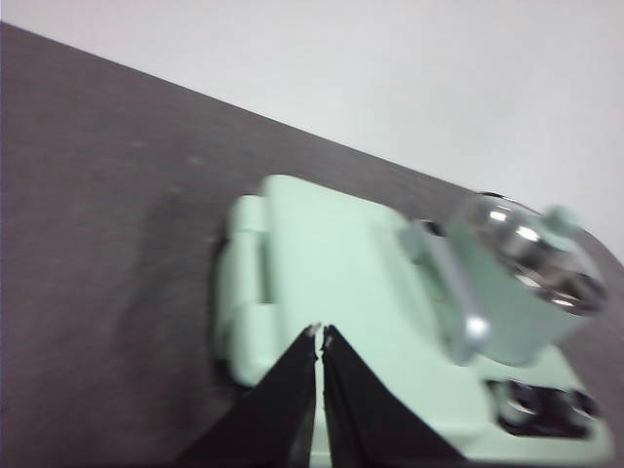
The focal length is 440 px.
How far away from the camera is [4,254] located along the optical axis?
33.6cm

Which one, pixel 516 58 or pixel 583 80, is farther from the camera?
pixel 583 80

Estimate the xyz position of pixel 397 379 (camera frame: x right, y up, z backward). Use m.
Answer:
(0.053, -0.098, -0.300)

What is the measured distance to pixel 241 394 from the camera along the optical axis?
339mm

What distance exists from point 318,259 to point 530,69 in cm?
61.8

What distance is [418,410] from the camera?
0.945ft

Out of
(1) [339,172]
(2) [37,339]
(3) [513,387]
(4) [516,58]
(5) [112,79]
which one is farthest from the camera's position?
(4) [516,58]

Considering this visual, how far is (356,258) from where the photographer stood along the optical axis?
381 mm

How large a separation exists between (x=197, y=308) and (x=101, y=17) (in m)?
0.457

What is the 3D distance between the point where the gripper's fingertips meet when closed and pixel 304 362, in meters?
0.026

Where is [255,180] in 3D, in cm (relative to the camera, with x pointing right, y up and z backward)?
(-8.2, 6.9, -57.0)

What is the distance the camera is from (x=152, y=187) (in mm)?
471

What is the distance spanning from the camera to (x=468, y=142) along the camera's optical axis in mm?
836

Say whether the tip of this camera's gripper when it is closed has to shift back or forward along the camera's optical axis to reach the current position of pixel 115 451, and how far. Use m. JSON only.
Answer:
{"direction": "forward", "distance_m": 0.151}

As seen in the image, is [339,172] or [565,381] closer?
[565,381]

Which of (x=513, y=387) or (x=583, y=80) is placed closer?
(x=513, y=387)

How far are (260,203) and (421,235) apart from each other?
147mm

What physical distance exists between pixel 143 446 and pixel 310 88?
0.576 meters

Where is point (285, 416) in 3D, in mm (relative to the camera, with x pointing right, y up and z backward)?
(-6, -32, -78)

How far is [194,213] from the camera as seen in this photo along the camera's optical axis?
0.470 metres

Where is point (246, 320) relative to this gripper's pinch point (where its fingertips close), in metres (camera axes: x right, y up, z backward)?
(-0.050, -0.028, -0.173)

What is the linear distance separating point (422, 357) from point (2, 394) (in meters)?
0.274

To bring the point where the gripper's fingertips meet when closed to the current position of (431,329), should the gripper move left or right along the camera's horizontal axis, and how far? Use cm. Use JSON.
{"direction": "right", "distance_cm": 8.8}

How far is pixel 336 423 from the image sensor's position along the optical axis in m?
0.097

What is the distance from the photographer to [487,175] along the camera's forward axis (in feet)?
2.945

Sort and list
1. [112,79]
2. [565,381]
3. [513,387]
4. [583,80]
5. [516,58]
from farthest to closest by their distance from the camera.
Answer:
[583,80]
[516,58]
[112,79]
[565,381]
[513,387]

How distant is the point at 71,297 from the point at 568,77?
83.2 cm
